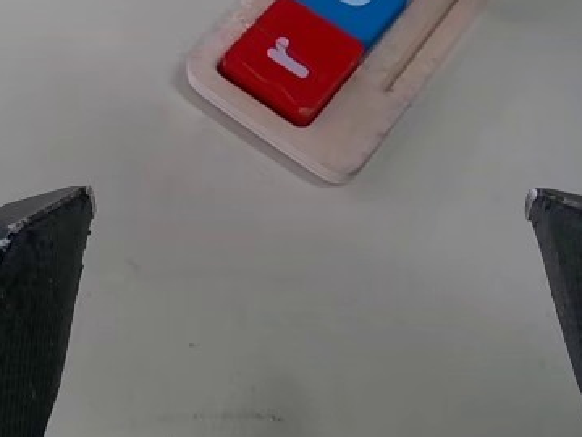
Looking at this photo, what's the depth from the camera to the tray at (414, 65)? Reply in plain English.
Measured from the camera, the tray at (414, 65) is 19.2 cm away.
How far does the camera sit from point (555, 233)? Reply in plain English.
The distance between the lens and point (555, 233) is 9.8 cm.
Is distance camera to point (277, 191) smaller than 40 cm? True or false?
True.
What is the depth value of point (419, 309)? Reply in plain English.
The camera is separated from point (419, 309) by 16.8 cm.
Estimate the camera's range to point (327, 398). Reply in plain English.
The camera depth at point (327, 398) is 15.8 cm.
